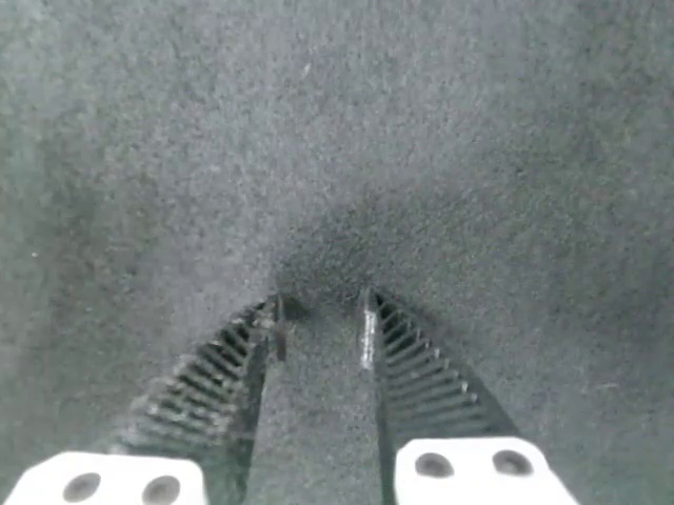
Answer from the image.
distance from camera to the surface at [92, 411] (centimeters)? Around 14.1 centimetres.
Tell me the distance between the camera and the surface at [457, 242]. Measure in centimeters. Depth: 12.3 centimetres.
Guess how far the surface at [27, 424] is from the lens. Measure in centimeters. Depth: 14.4 centimetres.
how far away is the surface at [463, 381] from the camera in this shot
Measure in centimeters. The surface at [463, 381] sits about 9.0 centimetres away.
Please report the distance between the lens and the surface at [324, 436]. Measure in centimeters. 14.1 centimetres or so.
